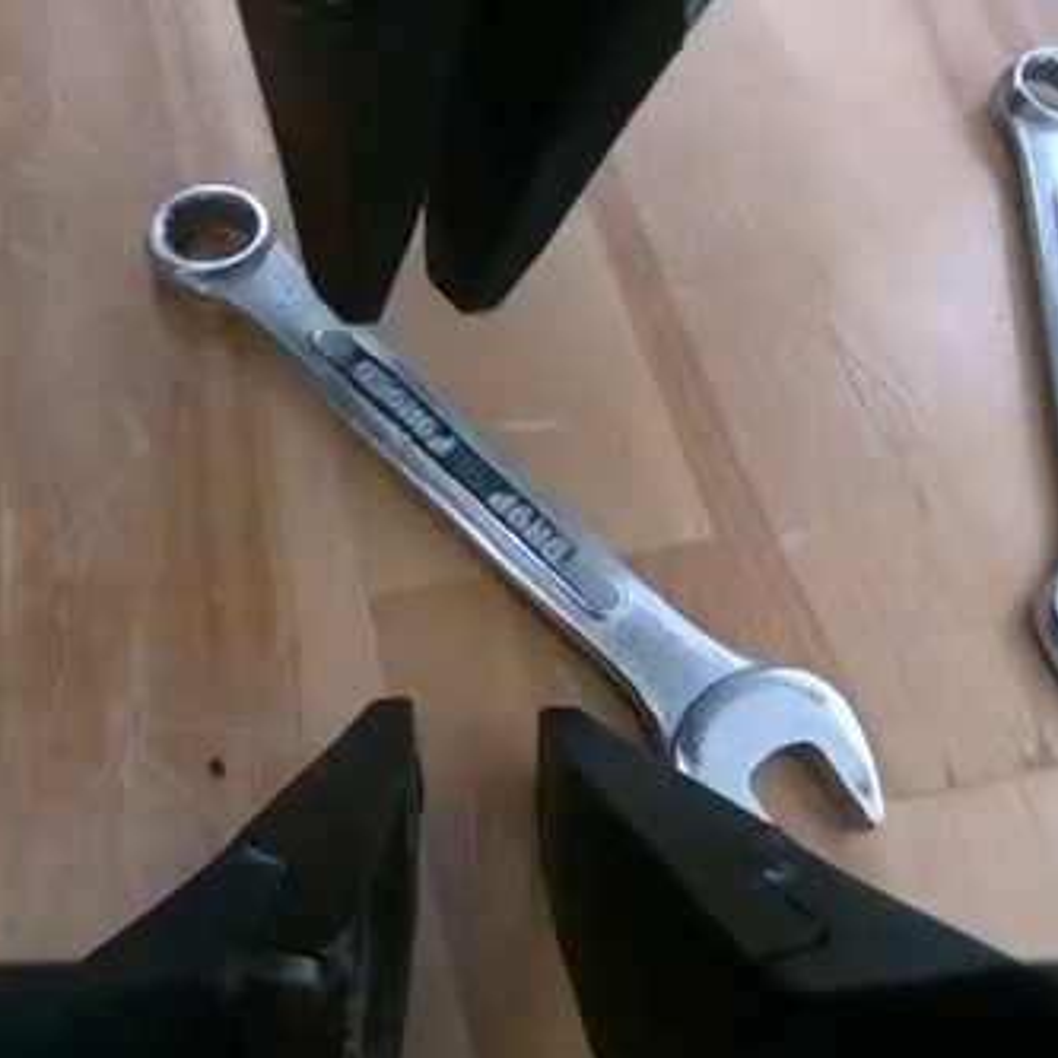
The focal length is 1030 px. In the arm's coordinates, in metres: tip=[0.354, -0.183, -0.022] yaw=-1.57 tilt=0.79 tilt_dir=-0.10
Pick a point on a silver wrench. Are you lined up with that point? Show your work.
Silver wrench: pixel (490, 513)
Spot straight below the gripper: (482, 759)
Offset right in the image ~ 0.001 m
Offset up in the image ~ 0.026 m
Image right, in the arm's axes = (cos(yaw), sin(yaw)) = (cos(-1.57), sin(-1.57)) = (0.001, -1.000)
Image up, in the arm's axes = (-sin(yaw), cos(yaw)) = (1.000, 0.001)
Move = offset right * image right + offset up * image up = 0.001 * (0.001, -1.000) + 0.026 * (1.000, 0.001) = (0.026, -0.001) m
New position = tip + move = (0.354, -0.183) + (0.026, -0.001) = (0.380, -0.184) m
Length of the move = sqrt(0.026**2 + (-0.001)**2) = 0.026 m
Lined up (within 0.02 m)? 0.026 >= 0.02, so no
